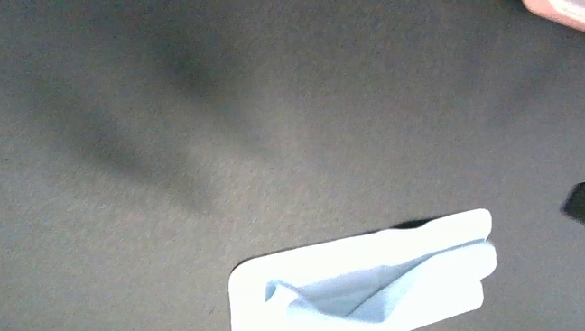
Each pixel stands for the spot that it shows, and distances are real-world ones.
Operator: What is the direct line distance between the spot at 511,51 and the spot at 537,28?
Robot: I get 15 millimeters.
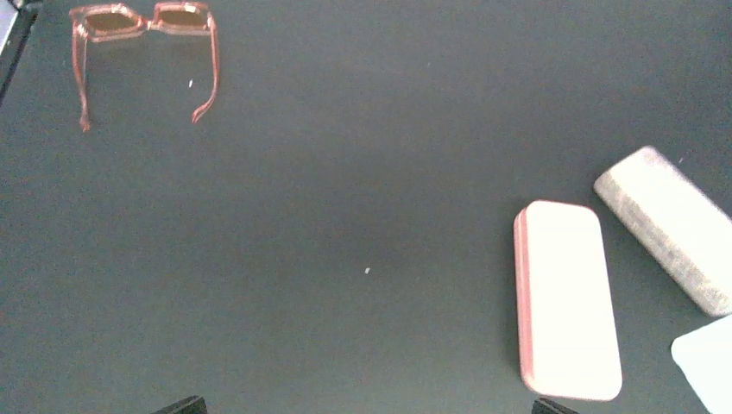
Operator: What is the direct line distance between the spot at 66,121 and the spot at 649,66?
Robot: I get 696 millimeters.
